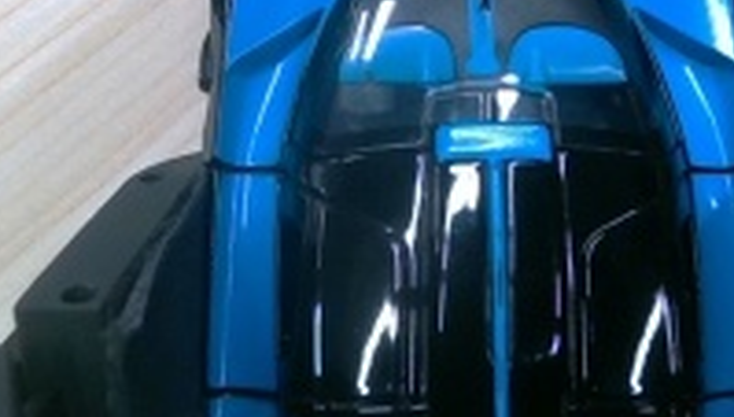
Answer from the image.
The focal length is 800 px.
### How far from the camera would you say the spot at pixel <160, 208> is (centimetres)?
8.0 centimetres

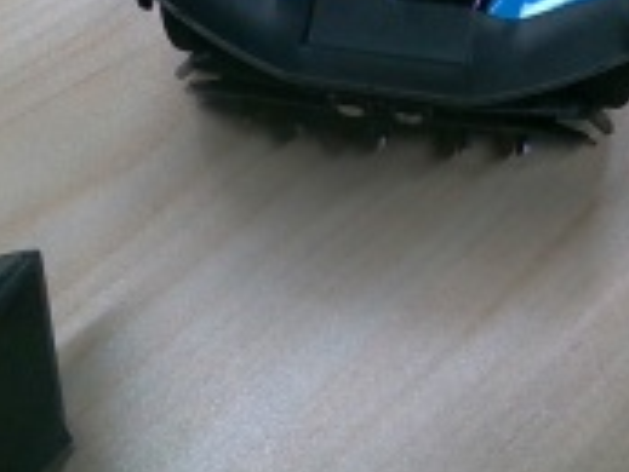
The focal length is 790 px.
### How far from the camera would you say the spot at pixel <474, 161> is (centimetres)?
11.4 centimetres

